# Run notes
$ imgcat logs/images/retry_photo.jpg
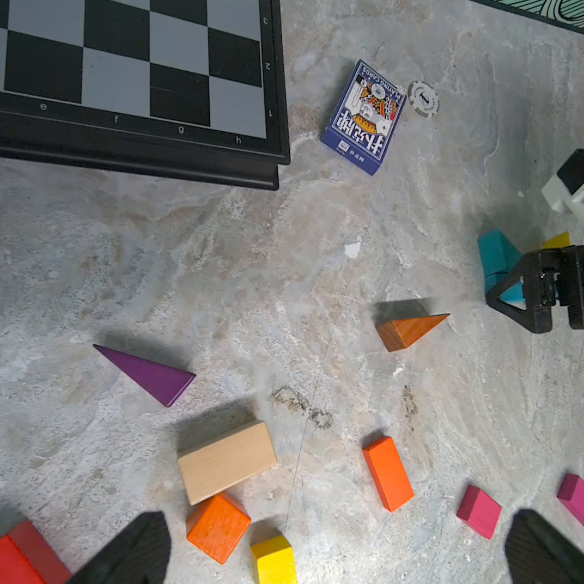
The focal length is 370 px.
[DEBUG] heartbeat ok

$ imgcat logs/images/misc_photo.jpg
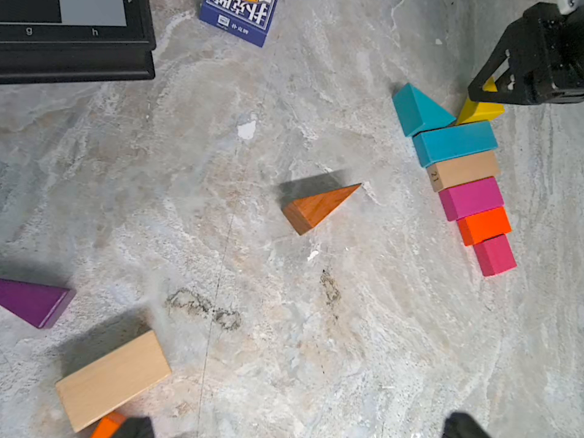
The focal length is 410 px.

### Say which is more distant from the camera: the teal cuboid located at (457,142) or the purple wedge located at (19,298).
The teal cuboid.

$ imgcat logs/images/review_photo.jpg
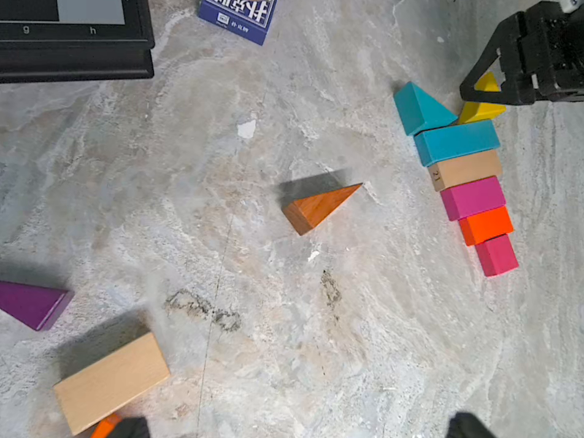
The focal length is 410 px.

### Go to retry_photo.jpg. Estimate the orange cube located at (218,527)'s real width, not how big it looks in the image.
Around 0.033 m, I'd say.

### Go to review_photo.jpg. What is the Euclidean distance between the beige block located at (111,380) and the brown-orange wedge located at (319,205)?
About 0.173 m, straight-line.

